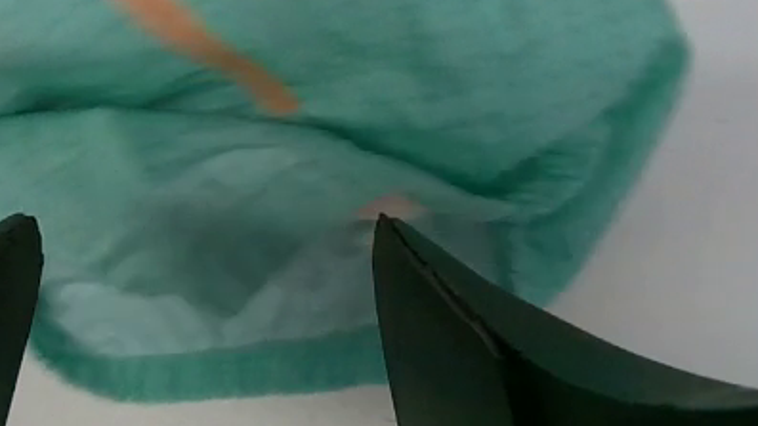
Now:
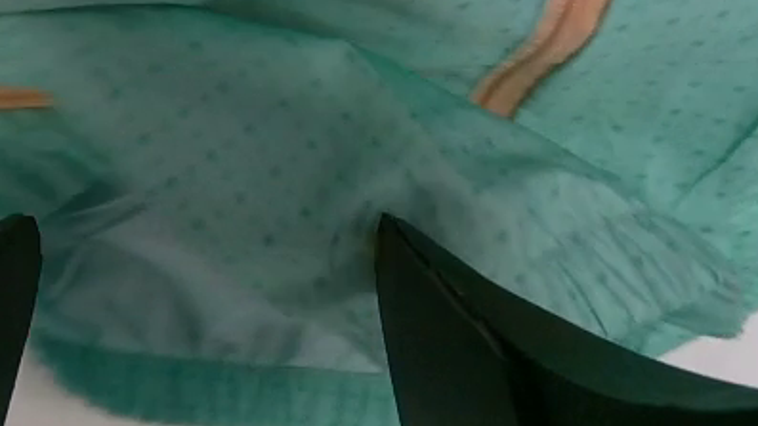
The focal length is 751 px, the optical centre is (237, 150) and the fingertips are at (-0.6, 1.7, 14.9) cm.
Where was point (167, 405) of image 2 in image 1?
[168, 390]
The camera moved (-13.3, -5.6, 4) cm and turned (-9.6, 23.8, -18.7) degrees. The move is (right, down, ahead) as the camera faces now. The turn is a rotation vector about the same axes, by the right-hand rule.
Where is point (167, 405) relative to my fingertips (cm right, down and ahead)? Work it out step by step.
In image 1: (168, 390)
Lens distortion: small
With the camera's turn undone = (168, 390) rotated by (9.6, -23.8, 18.7) degrees = (-231, 190)
Parallax in x = -231 - 167 = -398 px
Pixels from centre = -231 - 237 = -468 px
Depth = (focal length * move right - pixels from centre * move ahead) / parallax = (751 * (-13.3) - (-468) * 4) / (-398) = (-9988.3 - (-1872)) / (-398) = -8116.3 / (-398) = 20.4 cm
Right of the camera = (x - centre x) * depth / focal length = (167 - 237) * 20.4 / 751 = -1.9 cm
Down from the camera = (y - centre y) * depth / focal length = (405 - 150) * 20.4 / 751 = 6.9 cm
From the fingertips = (right, down, depth) - fingertips = (-1.9, 6.9, 20.4) - (-0.6, 1.7, 14.9) = (-1.3, 5.2, 5.5) cm
Would the fingertips close on that exact spot? no
